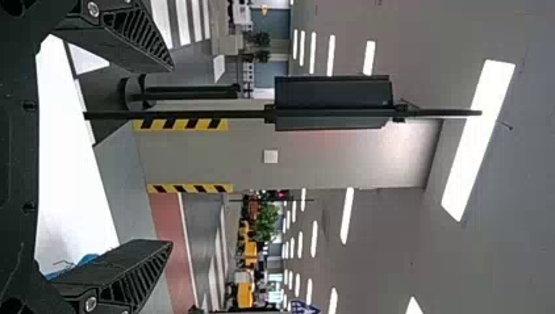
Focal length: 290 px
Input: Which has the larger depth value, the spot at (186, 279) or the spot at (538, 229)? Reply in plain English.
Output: Of the spot at (186, 279) and the spot at (538, 229), the more distant from the viewpoint is the spot at (186, 279).
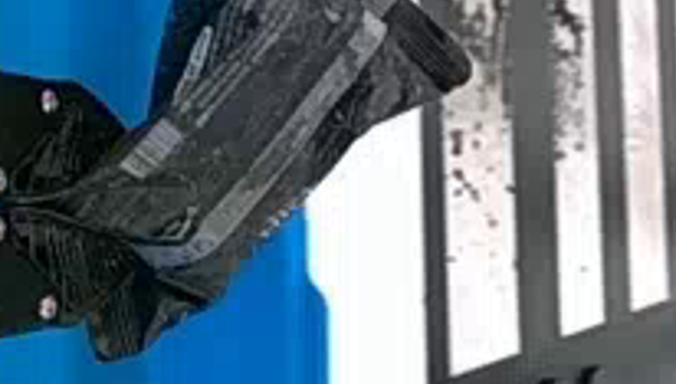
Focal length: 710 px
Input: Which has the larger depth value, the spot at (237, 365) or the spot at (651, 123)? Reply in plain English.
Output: Of the spot at (237, 365) and the spot at (651, 123), the more distant from the viewpoint is the spot at (651, 123).
